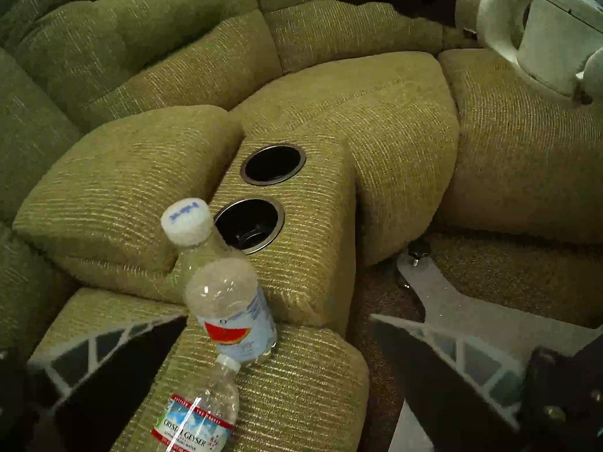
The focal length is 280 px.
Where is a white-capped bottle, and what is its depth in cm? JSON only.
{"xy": [218, 285], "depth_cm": 22.0}
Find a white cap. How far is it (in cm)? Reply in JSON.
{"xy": [187, 222], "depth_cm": 18.6}
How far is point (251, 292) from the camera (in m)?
0.239
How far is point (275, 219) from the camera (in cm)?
39.1
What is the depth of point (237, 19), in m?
0.735
